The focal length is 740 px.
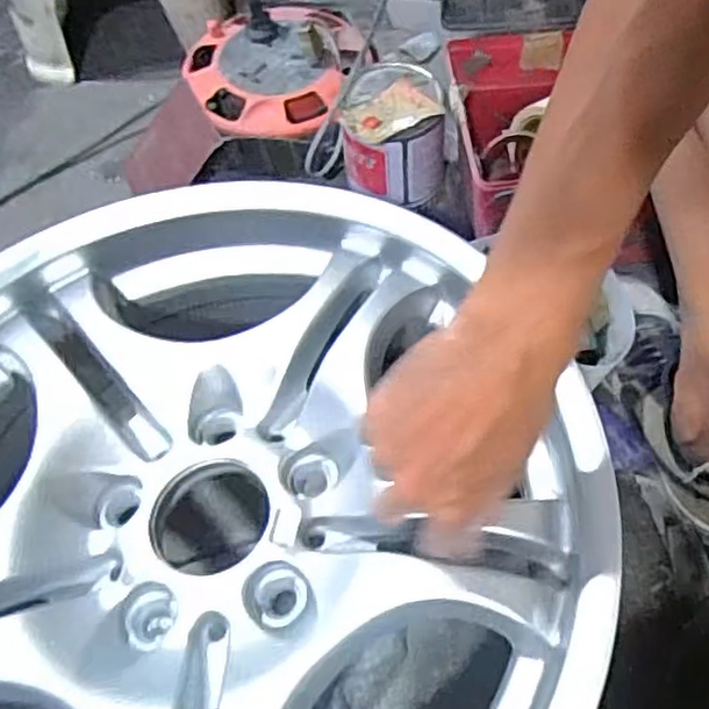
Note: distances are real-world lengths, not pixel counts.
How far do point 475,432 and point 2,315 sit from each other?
35.4 centimetres

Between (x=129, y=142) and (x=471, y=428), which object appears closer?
(x=471, y=428)

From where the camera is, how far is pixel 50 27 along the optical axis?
80.2 centimetres

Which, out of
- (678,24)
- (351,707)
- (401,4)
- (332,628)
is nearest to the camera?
(678,24)

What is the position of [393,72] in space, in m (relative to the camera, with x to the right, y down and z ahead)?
(0.040, -0.280, 0.709)

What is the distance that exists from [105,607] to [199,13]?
0.640 m

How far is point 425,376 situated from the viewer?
35.0cm

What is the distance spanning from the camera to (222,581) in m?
0.451

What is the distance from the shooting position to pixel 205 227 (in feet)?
1.821

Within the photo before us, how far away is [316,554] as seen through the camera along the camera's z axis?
0.450m

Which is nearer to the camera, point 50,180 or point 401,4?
point 50,180

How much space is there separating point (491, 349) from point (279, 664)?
20.7 centimetres

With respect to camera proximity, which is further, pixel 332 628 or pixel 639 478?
pixel 639 478

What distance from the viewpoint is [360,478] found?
1.502 ft

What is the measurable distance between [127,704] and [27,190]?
1.865ft

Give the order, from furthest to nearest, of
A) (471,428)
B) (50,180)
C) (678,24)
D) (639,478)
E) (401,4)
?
(401,4)
(50,180)
(639,478)
(471,428)
(678,24)

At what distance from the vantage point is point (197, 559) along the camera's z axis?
0.635 meters

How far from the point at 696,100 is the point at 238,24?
605 millimetres

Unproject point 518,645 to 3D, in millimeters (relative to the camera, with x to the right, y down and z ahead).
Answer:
(96, 163, 431)

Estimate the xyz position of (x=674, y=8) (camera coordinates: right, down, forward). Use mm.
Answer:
(127, -138, 264)

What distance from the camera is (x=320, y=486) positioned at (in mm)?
491

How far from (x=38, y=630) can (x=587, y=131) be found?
0.372 m

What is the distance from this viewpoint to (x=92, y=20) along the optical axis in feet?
2.945
